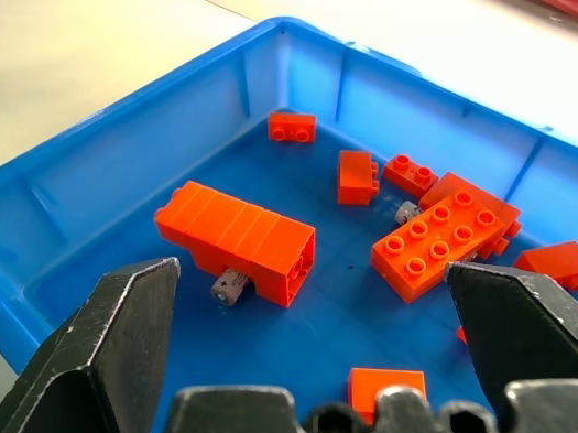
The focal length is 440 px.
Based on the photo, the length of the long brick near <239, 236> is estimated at 78 mm.
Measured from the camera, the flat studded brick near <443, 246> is 211 mm away.
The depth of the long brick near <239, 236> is 204 mm.
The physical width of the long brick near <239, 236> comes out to 40 mm.
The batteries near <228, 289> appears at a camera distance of 206 mm.
